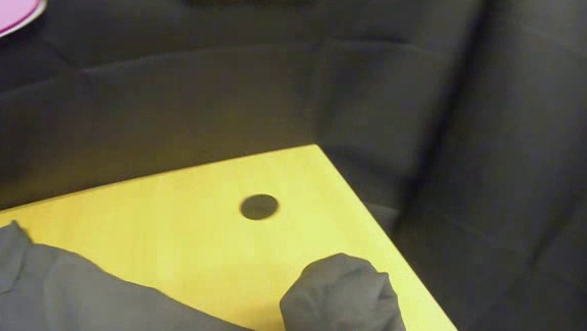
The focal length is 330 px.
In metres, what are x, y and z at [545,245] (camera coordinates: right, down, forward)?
(0.392, 0.129, 0.382)

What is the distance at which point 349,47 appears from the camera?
0.376 metres

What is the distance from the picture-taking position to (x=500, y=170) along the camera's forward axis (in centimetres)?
43.1

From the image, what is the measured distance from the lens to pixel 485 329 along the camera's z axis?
0.483 m

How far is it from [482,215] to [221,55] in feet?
1.538

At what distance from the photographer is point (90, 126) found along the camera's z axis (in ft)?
1.139

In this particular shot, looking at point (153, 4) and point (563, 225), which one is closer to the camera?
point (153, 4)

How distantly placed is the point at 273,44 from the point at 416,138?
32.8cm

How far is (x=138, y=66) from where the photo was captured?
299 mm

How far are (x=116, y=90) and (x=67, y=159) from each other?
0.517 ft

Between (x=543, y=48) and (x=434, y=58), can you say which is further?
(x=434, y=58)

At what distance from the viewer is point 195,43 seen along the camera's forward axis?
29.8 centimetres

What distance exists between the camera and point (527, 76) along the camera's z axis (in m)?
0.358

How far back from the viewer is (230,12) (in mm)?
281

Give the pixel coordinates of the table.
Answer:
[180,231]

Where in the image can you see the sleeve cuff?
(344,301)

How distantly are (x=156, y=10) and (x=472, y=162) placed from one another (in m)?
0.484

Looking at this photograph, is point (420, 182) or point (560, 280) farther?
point (420, 182)

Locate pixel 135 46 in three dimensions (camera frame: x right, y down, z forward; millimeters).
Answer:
(-152, -135, 272)
